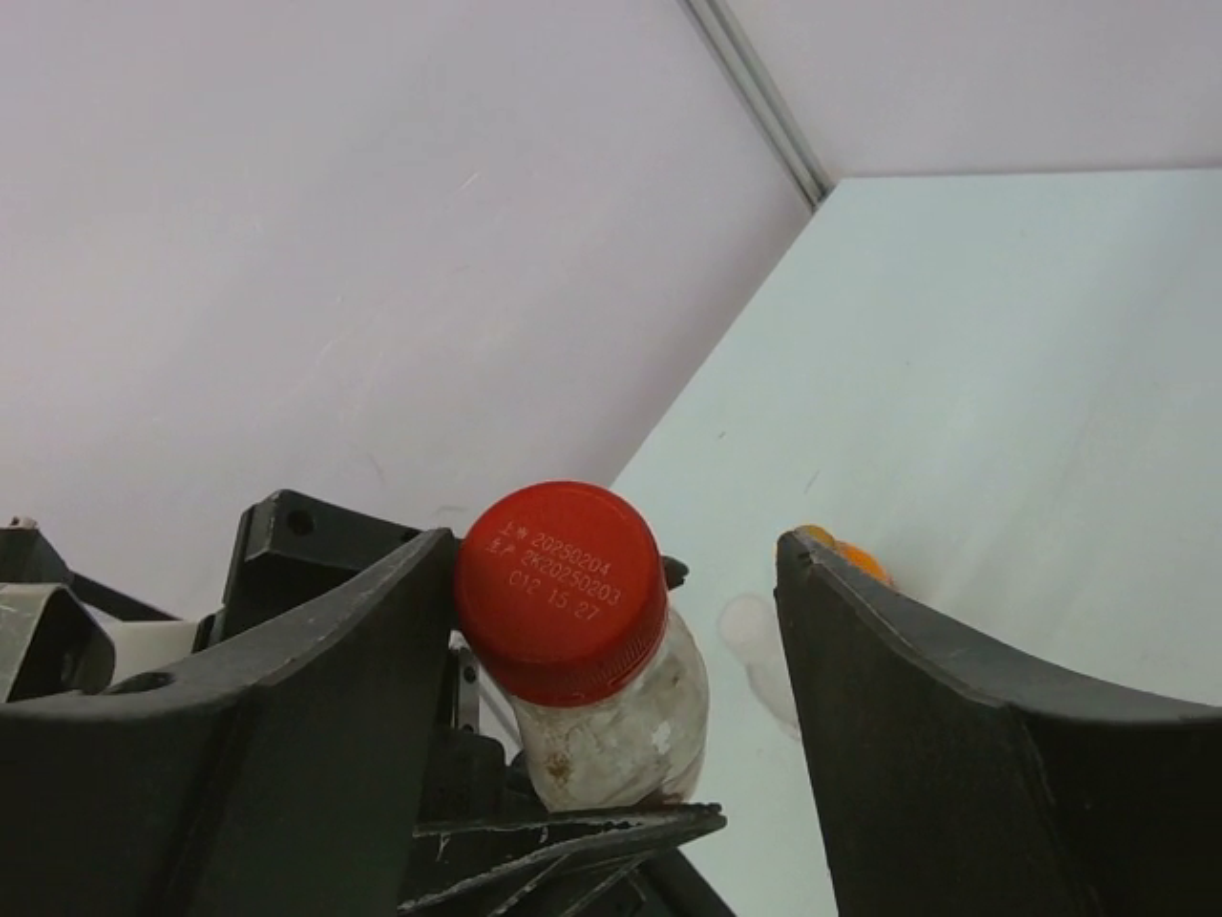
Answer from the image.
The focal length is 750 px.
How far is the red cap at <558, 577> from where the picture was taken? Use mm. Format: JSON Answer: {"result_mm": 136}
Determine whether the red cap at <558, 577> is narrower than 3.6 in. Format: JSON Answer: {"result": true}
